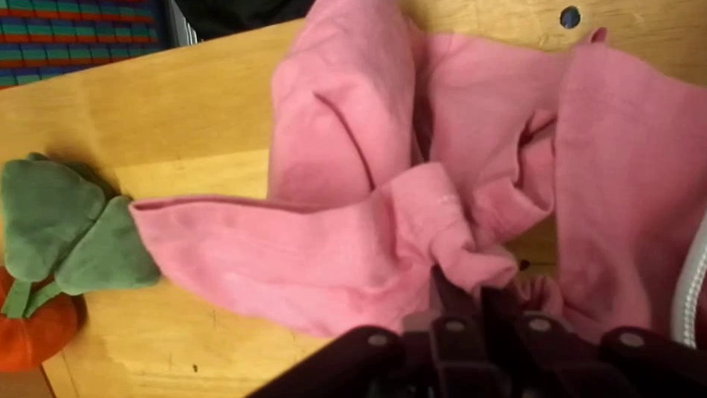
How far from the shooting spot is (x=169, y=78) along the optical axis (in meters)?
0.366

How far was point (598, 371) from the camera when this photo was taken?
100 mm

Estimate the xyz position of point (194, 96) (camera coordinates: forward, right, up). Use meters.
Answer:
(0.360, -0.102, 0.066)

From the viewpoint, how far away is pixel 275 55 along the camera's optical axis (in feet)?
1.073

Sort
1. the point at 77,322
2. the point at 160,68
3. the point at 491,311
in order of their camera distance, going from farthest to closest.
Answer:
the point at 77,322 > the point at 160,68 > the point at 491,311

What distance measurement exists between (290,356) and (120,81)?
0.722 feet

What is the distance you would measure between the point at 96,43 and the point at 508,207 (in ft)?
3.887

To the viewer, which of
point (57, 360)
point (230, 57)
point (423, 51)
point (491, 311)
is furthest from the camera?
point (57, 360)

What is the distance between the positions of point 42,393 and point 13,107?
24.4 cm

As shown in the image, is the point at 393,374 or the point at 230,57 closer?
the point at 393,374

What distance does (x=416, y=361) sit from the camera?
0.394 feet

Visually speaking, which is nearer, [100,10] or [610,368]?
[610,368]

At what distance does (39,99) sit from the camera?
41.9 centimetres

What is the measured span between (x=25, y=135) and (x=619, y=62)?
42.3 cm

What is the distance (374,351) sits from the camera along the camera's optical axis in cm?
11.4

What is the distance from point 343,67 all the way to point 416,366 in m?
0.122

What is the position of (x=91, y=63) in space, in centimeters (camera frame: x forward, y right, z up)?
(114.4, -53.1, 27.5)

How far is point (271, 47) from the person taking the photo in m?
0.328

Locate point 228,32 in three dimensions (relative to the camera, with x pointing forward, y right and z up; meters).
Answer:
(1.452, -0.322, 0.429)

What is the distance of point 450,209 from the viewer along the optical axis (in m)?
0.172

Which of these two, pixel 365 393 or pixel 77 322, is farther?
pixel 77 322

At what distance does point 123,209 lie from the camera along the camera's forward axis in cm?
38.0

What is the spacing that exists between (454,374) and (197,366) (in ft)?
1.124
